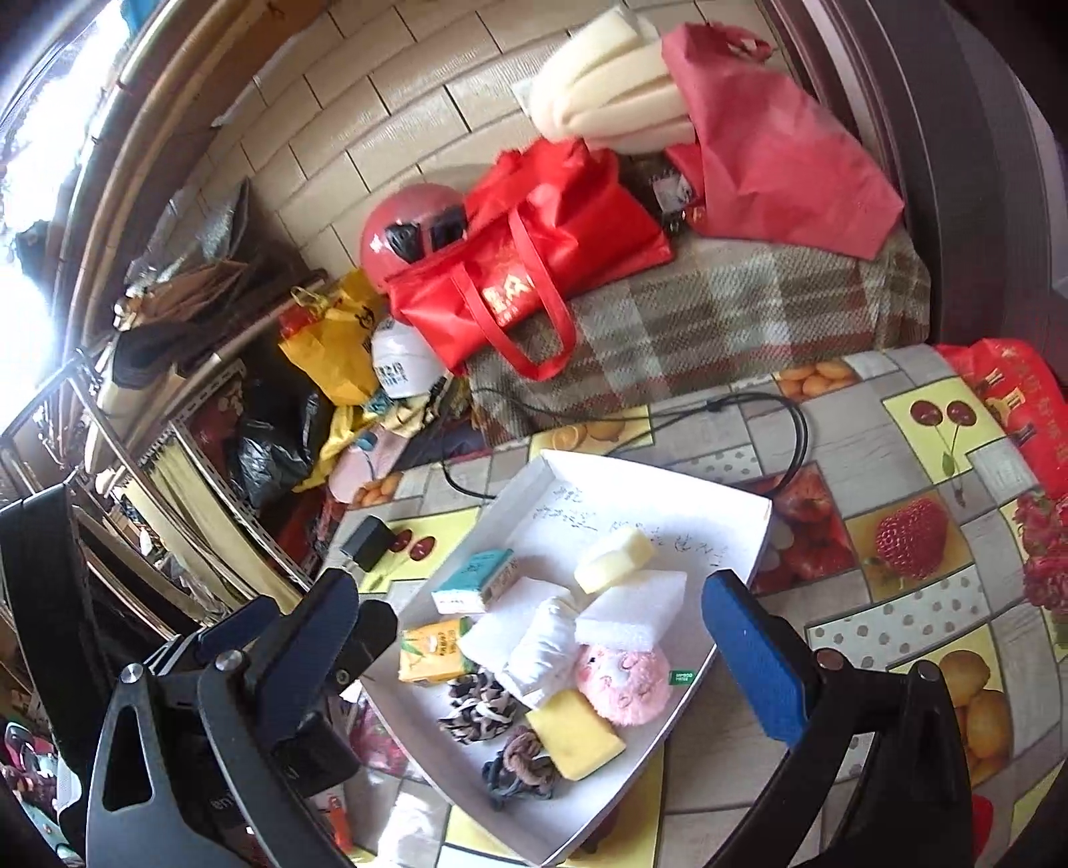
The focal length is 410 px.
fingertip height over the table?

197mm

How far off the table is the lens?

296mm

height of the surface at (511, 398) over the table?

0mm

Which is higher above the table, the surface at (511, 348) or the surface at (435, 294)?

the surface at (435, 294)

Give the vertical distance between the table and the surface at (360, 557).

21mm

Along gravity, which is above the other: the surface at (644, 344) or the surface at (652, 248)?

the surface at (652, 248)

